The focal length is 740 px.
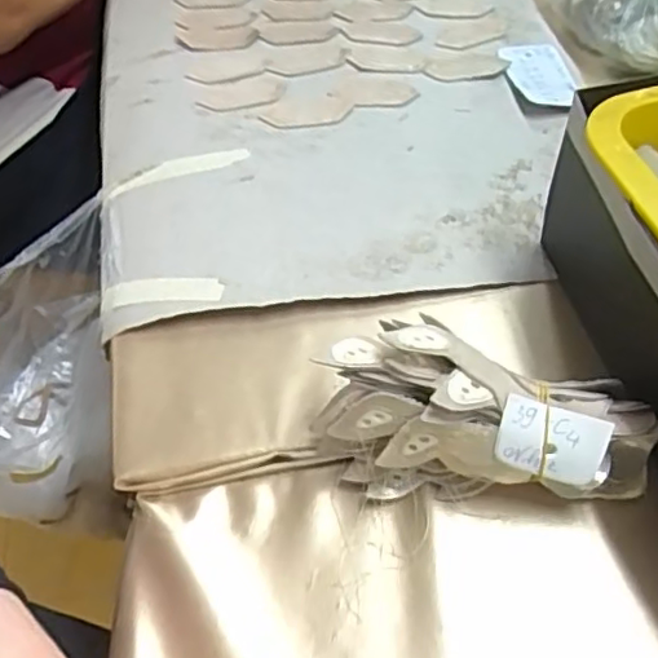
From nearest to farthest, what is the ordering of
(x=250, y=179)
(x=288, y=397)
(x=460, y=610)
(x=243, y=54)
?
(x=460, y=610) → (x=288, y=397) → (x=250, y=179) → (x=243, y=54)

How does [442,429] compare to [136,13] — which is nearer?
[442,429]

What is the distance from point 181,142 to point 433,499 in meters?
0.339

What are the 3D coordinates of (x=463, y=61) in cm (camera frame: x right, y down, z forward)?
(11.2, -22.1, 62.0)

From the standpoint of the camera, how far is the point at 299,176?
0.541 m

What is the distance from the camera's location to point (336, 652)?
1.124ft

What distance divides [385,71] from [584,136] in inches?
11.25

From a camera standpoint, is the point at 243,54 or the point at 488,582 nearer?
the point at 488,582

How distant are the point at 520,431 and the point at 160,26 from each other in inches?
20.28

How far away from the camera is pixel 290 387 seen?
0.423 meters

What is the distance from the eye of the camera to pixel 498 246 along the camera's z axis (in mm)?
485

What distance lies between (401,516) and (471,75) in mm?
392

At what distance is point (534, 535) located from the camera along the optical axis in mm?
371

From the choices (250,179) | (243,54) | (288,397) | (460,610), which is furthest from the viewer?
(243,54)

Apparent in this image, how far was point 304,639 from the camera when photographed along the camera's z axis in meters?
0.346

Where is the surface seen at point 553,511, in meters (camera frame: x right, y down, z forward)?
(0.117, 0.095, 0.375)

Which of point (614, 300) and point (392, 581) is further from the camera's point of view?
point (614, 300)

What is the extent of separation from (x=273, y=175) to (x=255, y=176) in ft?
0.042

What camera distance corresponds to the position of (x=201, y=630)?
35.1 centimetres

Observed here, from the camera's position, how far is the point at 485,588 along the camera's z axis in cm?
35.4

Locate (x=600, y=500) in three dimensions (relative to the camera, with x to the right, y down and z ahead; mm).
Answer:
(141, 90, 373)

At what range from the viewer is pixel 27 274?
57.5 cm

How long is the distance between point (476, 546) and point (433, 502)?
0.031m
